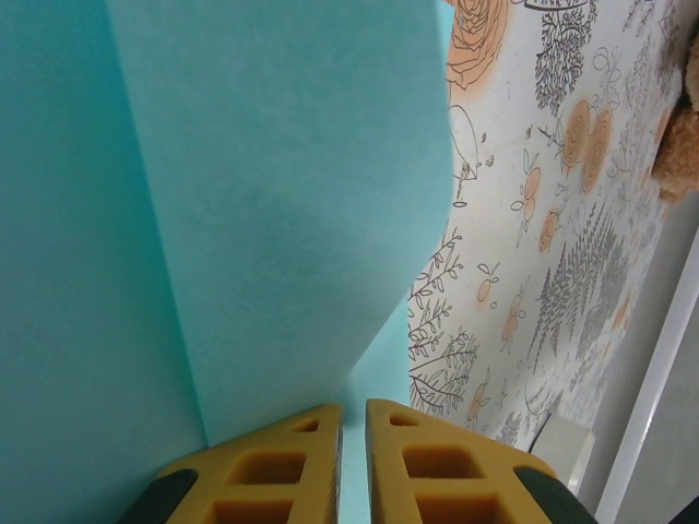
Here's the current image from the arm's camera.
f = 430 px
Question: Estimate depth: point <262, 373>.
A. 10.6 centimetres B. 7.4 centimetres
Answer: B.

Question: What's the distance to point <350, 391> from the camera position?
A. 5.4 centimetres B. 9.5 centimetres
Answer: B.

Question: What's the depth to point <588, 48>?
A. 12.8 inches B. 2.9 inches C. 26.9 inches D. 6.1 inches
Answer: D.

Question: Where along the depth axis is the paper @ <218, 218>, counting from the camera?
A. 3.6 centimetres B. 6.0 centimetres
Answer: B.

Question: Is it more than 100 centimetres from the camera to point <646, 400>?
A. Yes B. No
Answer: B.

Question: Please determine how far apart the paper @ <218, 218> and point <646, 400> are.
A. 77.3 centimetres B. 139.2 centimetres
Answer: A.

